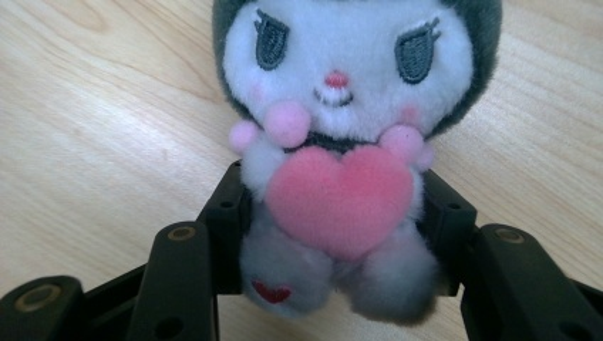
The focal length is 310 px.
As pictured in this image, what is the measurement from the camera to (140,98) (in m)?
0.116

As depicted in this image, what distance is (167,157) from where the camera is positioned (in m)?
0.119

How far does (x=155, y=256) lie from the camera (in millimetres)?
61

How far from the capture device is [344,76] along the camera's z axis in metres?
0.066

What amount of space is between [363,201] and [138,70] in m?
0.099

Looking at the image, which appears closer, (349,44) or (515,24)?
(349,44)

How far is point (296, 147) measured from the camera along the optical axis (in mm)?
72

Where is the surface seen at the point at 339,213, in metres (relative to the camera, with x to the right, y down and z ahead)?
(0.008, 0.009, 0.067)

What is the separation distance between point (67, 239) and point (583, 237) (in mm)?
205

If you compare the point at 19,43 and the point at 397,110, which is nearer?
the point at 397,110

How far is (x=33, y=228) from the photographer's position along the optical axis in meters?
0.122

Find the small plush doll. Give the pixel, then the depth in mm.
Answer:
(342,176), 68 mm

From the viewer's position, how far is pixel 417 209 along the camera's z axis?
7.9 centimetres

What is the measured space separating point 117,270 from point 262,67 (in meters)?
0.106

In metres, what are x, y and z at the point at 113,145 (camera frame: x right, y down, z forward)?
(-0.072, -0.009, 0.118)

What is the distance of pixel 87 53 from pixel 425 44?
118mm

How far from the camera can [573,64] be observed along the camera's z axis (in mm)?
114
